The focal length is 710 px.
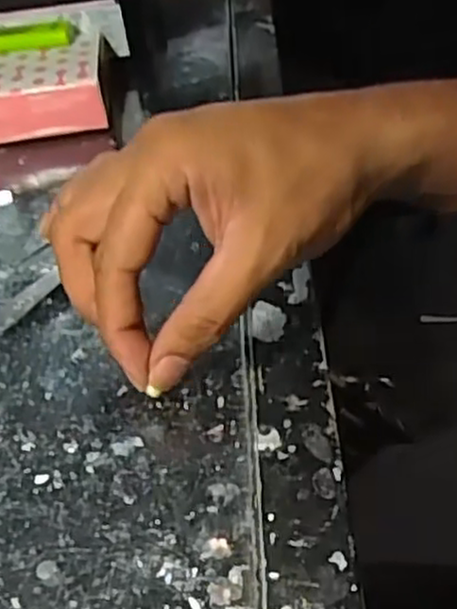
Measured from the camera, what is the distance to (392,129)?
279 millimetres

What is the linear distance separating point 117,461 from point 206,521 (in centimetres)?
4.6

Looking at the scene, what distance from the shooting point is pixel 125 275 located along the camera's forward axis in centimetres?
26.2

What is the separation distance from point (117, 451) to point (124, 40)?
0.337m

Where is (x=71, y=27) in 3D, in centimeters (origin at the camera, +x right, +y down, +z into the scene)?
(-10.3, -17.9, 50.6)

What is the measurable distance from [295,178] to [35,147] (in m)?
0.255

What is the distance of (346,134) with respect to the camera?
0.903 feet

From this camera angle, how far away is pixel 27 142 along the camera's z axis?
1.549ft

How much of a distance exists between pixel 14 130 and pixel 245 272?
0.874 ft

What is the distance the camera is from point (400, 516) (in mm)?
1150

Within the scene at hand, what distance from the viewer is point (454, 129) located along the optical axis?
0.931 ft

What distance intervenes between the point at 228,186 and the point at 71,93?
0.235 m

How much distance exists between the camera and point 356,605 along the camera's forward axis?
8.47 inches

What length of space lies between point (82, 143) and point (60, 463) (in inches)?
10.05

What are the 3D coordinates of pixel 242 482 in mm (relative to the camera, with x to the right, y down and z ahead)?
(5, 67, 258)

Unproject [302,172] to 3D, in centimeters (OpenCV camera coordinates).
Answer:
(2.7, -4.5, 26.2)

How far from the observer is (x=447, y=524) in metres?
1.128

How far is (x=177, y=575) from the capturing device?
229 millimetres
